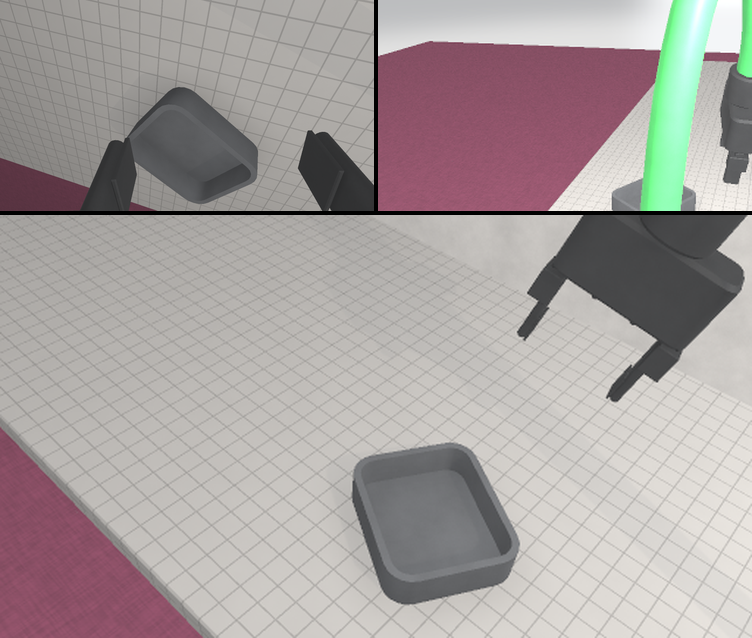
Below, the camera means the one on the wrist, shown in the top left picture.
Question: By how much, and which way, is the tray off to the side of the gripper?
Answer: 0.005 m left

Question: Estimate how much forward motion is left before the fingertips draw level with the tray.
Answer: 0.150 m

